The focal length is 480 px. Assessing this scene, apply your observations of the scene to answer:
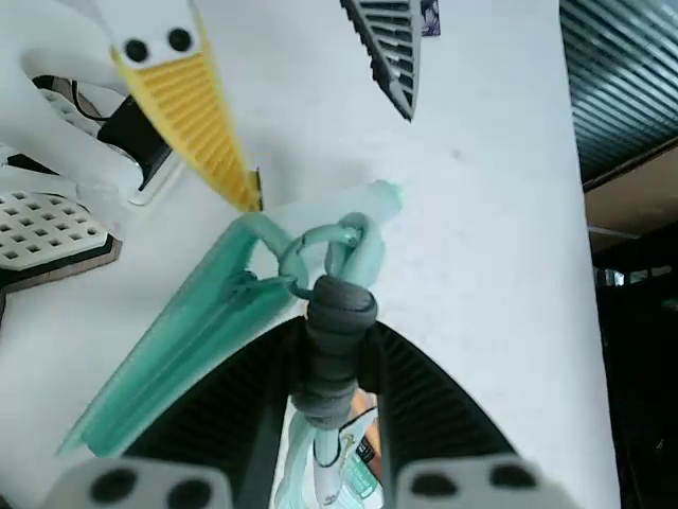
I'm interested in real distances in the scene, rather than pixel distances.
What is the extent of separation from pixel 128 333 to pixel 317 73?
0.855 feet

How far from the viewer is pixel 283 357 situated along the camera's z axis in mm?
113

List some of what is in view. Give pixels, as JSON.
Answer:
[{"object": "zip ring", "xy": [319, 249]}]

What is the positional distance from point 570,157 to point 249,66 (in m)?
0.416

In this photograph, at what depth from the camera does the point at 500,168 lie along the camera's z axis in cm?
52.1

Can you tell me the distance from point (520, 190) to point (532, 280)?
101 millimetres

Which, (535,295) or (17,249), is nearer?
(17,249)

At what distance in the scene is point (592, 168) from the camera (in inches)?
43.41

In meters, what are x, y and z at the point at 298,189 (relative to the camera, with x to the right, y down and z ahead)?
(-0.041, -0.052, 0.379)

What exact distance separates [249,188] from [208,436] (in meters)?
0.095

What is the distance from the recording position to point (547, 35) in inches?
24.60

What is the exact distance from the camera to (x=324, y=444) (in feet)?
0.474

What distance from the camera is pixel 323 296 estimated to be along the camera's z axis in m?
0.116

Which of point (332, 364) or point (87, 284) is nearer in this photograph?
point (332, 364)

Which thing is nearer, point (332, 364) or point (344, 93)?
point (332, 364)

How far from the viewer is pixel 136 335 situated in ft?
0.960

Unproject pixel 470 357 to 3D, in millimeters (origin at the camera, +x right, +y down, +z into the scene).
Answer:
(112, 95, 441)

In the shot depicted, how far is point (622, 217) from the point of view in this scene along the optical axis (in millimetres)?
1241
